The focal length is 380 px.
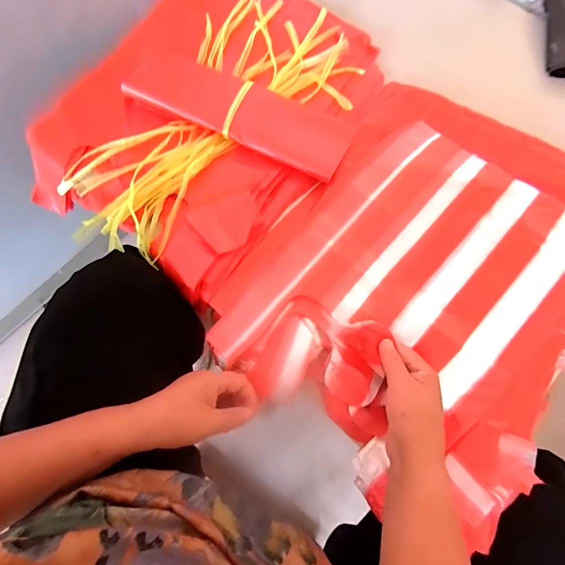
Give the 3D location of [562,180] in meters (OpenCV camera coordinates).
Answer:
(0.392, -0.144, 0.531)

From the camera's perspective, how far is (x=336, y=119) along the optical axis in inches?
23.45

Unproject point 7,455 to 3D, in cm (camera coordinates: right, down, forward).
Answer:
(-23.1, 14.5, 31.4)

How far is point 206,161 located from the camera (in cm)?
55.0

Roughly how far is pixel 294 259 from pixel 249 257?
87 millimetres

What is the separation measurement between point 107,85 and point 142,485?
570 mm

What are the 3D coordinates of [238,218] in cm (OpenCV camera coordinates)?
(-6.2, -9.1, 53.0)

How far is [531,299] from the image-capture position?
473 millimetres

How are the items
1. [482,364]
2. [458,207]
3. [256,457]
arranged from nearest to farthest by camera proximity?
[482,364], [458,207], [256,457]

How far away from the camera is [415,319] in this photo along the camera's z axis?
0.480 metres

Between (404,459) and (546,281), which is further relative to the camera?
(546,281)

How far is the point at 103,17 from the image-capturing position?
0.628 metres

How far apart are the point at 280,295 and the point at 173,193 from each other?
8.72 inches

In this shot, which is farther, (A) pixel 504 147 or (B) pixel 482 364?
(A) pixel 504 147

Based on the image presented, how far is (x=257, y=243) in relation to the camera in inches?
21.35

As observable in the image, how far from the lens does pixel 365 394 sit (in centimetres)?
43.6

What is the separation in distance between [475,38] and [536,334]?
1.919ft

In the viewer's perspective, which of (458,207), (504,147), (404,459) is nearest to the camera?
(404,459)

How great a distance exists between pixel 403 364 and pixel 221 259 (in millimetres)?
270

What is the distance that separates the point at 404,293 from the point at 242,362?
22.6cm

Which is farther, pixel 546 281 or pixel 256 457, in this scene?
pixel 256 457

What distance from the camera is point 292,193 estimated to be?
1.856 ft

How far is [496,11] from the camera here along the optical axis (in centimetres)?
70.3
